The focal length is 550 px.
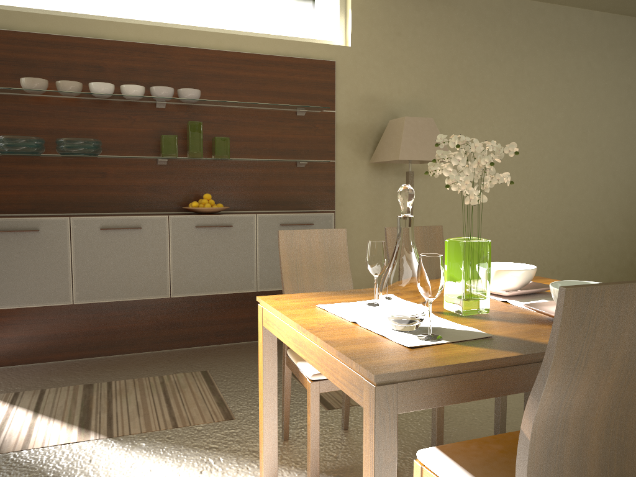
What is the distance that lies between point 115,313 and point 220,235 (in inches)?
38.4

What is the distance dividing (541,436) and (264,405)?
1211 mm

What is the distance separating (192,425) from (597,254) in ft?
15.4

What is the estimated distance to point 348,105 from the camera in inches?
181

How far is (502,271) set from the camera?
212cm

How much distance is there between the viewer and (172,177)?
408cm

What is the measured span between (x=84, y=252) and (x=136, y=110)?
110 centimetres

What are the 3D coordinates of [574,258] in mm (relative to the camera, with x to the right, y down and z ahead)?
(2636, 201, 5654)

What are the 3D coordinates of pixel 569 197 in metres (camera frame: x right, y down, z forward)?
(2.54, -0.42, 5.56)

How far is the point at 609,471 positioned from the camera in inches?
49.6

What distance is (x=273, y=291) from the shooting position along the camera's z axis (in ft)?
14.6

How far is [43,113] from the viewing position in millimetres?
3732

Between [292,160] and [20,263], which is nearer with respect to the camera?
[20,263]

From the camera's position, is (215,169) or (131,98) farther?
(215,169)

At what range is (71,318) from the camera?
3.90m

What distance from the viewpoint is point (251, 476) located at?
2.33 metres

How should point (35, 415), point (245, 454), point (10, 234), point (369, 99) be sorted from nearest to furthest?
point (245, 454), point (35, 415), point (10, 234), point (369, 99)

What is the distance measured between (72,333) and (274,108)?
2205 millimetres

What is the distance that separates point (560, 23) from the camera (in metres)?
5.35

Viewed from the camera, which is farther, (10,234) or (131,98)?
(131,98)

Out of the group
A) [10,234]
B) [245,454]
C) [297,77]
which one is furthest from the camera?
[297,77]

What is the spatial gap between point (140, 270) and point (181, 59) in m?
1.57

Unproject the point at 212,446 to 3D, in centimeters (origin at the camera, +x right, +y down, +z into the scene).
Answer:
(-50, 98, 260)
